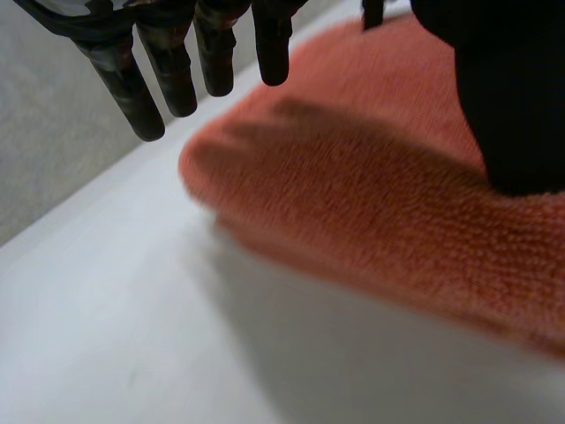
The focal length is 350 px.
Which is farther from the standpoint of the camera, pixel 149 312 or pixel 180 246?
pixel 180 246

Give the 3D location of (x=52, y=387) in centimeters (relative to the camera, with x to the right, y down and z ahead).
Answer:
(-13.0, 9.7, 19.3)

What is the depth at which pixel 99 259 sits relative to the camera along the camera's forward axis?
29.9cm

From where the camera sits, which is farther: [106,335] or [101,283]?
[101,283]

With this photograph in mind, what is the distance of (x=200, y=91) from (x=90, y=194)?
0.915ft

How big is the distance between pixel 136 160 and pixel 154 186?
0.682ft

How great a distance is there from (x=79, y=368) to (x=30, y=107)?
50.0 centimetres

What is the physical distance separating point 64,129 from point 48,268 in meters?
0.310

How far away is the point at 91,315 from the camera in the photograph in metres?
0.231

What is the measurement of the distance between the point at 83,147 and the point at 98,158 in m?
0.028

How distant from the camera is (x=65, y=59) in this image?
537 millimetres

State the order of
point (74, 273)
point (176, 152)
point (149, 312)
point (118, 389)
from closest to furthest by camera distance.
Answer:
point (118, 389) → point (149, 312) → point (74, 273) → point (176, 152)

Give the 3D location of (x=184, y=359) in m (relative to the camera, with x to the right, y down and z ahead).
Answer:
(-0.047, 0.069, 0.165)

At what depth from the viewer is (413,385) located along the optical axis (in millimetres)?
130

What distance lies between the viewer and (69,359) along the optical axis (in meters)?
0.204

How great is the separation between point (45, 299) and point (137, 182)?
0.616 feet

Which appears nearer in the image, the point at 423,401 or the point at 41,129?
the point at 423,401

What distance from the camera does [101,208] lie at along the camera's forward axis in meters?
0.423

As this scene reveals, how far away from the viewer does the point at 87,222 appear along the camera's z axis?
40.2 centimetres

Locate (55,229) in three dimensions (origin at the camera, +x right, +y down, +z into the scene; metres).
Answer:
(-0.304, 0.019, 0.459)

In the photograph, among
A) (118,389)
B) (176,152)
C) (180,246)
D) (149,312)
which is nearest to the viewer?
(118,389)

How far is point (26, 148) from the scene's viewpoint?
1.765 ft

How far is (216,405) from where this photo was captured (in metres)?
0.143
